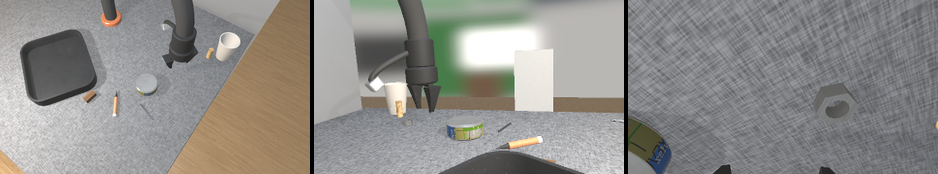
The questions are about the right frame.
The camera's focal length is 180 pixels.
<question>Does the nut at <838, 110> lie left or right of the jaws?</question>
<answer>My answer: right.</answer>
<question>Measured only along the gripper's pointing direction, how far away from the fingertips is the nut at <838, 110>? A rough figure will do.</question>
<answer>About 3 cm, forward only.</answer>
